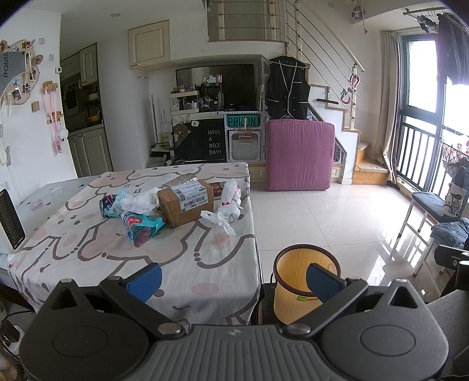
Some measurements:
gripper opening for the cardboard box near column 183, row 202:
0.10m
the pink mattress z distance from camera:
2.08m
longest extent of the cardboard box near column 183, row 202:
0.14m
